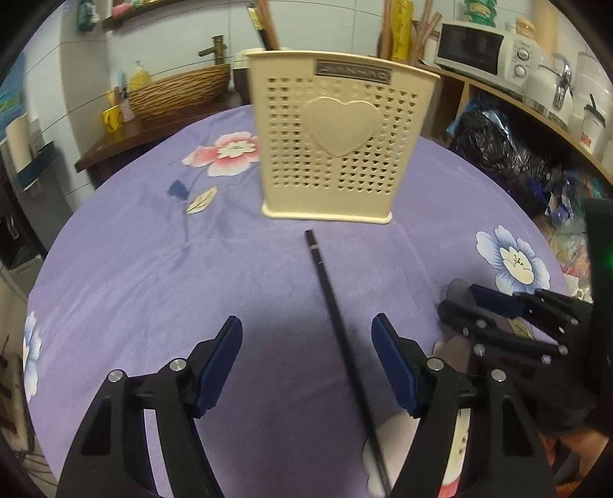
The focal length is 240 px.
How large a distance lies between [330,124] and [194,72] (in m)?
0.637

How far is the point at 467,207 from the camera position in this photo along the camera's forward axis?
263 millimetres

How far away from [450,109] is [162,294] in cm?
119.1

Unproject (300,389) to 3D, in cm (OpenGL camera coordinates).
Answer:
(-0.4, -8.0, -12.8)

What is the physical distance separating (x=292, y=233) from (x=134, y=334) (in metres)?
0.162

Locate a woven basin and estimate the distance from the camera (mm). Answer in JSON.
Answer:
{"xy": [180, 92], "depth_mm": 486}

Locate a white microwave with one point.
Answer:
(479, 50)

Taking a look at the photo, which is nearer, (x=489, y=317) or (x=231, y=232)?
(x=489, y=317)

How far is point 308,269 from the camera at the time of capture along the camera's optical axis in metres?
0.187

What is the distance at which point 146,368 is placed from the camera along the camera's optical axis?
123 millimetres

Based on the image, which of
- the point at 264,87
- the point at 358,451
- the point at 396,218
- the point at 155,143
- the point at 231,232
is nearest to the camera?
the point at 358,451

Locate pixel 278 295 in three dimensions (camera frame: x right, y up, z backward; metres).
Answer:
(-0.021, -0.028, -0.171)

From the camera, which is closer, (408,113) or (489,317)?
(489,317)

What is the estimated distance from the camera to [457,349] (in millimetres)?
142

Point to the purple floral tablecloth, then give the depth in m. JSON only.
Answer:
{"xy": [153, 268], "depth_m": 0.178}

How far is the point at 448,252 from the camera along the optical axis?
0.681ft

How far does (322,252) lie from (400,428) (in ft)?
0.493

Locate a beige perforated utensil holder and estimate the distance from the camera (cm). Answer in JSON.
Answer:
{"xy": [337, 142], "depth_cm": 16.5}

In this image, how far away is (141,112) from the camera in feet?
1.640

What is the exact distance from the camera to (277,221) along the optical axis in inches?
8.79

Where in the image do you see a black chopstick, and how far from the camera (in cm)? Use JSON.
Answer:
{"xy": [337, 318], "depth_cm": 15.9}

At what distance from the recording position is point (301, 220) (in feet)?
0.742
